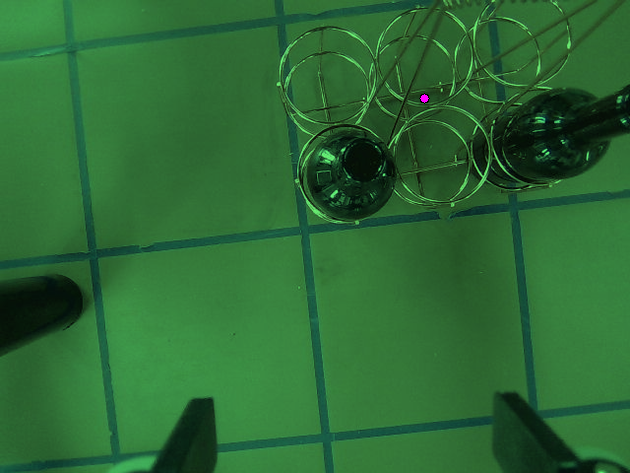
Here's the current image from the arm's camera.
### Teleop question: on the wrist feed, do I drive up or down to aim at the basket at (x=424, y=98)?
In the wrist camera image, pointing straight at the basket at (x=424, y=98) requires the gripper to move up.

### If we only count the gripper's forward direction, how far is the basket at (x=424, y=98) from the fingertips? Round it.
Projected onto the approach axis, the distance from the fingertips to the basket at (x=424, y=98) comes to 15 inches.

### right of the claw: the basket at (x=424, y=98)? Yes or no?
Yes

